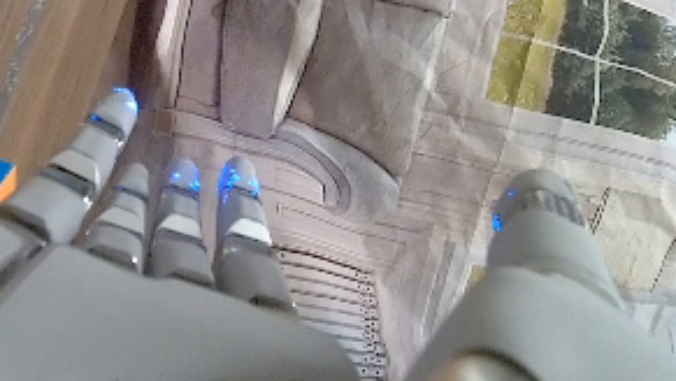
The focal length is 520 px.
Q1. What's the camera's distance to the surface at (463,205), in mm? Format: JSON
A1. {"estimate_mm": 685}

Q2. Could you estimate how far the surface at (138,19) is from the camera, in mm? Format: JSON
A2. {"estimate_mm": 554}

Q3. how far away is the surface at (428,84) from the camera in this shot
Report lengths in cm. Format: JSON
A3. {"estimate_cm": 65.0}

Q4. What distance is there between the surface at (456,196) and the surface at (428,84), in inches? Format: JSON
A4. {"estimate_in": 5.3}

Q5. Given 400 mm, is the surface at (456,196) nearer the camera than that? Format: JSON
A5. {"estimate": false}

